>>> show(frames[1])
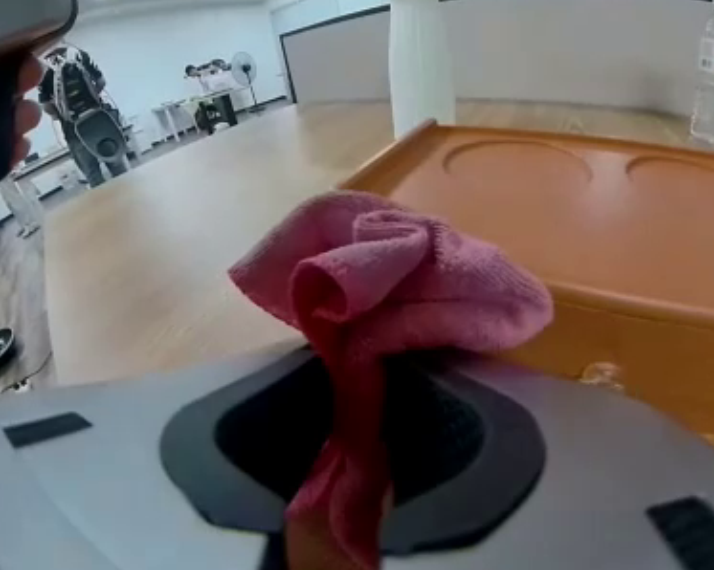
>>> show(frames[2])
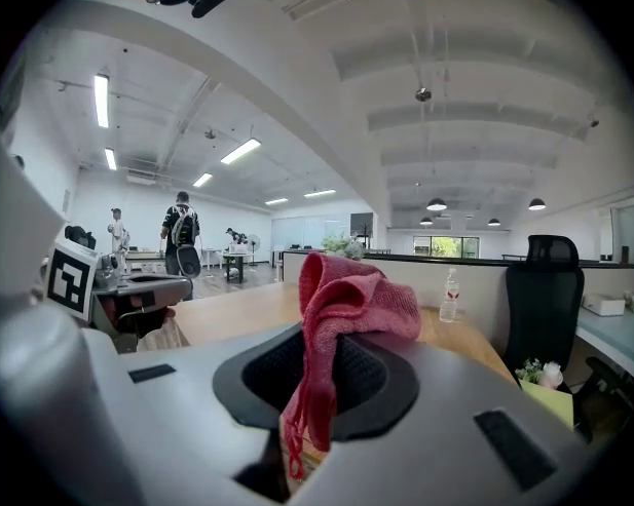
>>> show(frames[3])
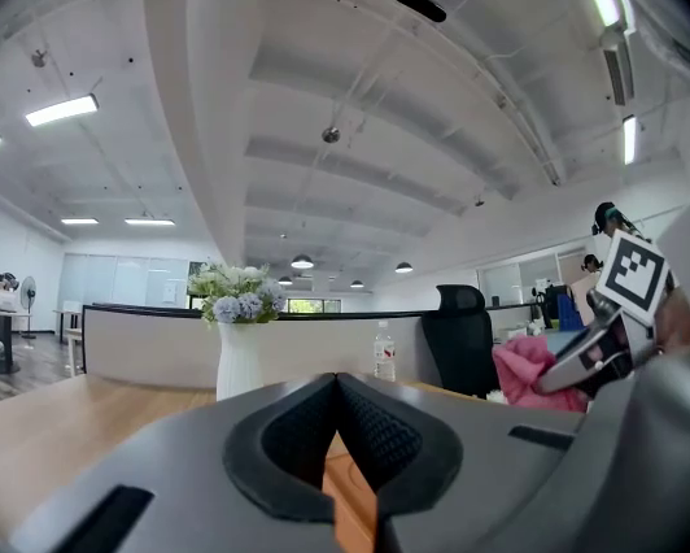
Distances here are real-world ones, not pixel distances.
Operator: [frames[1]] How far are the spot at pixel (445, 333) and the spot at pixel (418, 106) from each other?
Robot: ~0.330 m
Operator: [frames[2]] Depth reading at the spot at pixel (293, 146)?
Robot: ~3.417 m
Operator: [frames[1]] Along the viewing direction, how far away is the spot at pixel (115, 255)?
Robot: ~0.273 m
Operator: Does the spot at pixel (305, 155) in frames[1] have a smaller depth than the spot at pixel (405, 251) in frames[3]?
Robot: yes
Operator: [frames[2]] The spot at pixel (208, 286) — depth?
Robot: ~3.063 m
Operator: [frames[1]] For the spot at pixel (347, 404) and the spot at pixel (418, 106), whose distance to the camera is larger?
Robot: the spot at pixel (418, 106)
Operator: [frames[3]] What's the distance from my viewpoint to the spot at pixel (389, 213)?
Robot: ~4.887 m
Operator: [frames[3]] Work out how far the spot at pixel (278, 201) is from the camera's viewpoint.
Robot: ~4.081 m
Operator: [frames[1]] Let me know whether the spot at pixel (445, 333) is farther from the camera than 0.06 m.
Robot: yes
